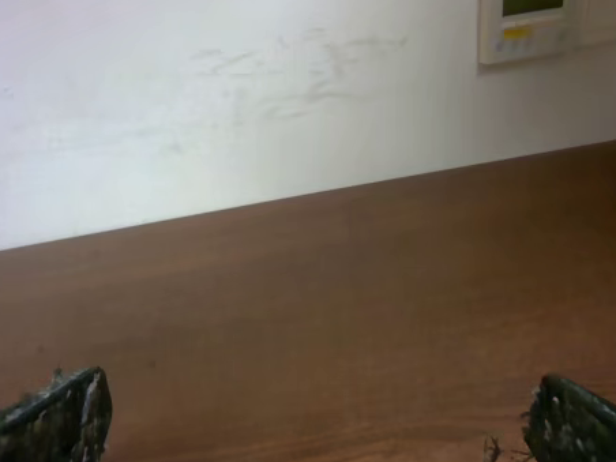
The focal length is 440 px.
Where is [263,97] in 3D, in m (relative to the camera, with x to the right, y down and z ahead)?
(-0.057, -0.173, 0.576)

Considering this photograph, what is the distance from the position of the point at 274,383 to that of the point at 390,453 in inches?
4.03

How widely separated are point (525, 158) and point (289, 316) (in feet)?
1.48

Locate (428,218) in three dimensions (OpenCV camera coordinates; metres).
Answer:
(0.144, -0.015, 0.523)

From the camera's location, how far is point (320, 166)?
62.7 cm

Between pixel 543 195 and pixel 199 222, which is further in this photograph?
pixel 199 222

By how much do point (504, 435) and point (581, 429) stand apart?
8.76 inches

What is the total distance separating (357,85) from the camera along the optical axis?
1.905 ft

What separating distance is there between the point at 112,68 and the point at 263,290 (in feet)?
1.11

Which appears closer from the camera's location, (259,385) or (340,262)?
(259,385)

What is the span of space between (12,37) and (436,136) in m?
0.54

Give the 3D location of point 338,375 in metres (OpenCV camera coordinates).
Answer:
(0.023, 0.108, 0.331)

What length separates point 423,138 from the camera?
0.62 meters

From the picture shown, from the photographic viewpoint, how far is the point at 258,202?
64.1cm

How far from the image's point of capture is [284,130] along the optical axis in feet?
1.96

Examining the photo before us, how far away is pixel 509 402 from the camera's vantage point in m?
0.28

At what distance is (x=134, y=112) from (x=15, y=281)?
25.0cm

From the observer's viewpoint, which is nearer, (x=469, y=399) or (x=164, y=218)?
(x=469, y=399)

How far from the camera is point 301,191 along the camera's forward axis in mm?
641

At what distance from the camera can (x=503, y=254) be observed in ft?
1.43

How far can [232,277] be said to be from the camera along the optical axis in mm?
475

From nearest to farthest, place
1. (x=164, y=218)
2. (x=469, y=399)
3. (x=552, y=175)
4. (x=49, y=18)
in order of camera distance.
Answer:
(x=469, y=399)
(x=49, y=18)
(x=552, y=175)
(x=164, y=218)

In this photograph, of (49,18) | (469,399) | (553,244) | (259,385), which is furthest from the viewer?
(49,18)
